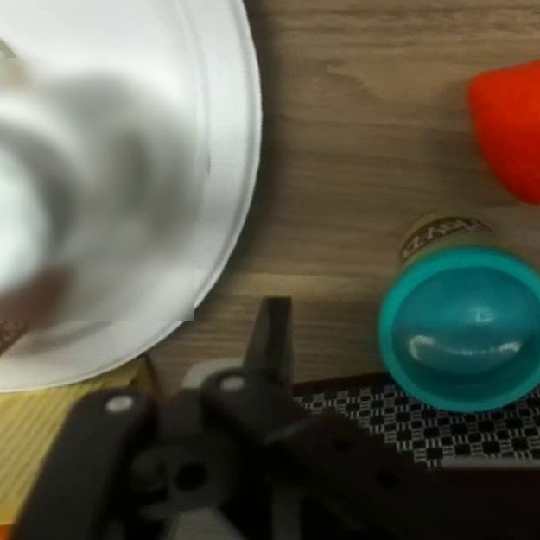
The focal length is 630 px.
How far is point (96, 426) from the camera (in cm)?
10.1
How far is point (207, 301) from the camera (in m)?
0.240
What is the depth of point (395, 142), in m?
0.213
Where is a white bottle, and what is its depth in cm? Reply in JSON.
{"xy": [28, 182], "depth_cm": 13.7}
